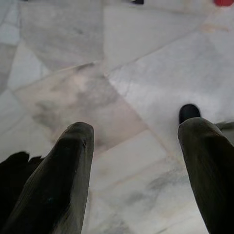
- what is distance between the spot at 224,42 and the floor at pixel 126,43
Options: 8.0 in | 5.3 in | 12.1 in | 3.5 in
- 12.1 in
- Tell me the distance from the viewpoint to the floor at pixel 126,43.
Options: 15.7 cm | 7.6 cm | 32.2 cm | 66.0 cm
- 66.0 cm
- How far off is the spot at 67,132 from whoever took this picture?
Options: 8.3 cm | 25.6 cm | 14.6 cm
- 8.3 cm
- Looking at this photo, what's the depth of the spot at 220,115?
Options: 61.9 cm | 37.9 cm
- 61.9 cm
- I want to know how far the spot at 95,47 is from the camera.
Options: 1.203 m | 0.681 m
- 0.681 m
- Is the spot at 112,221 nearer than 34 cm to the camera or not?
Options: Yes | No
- No
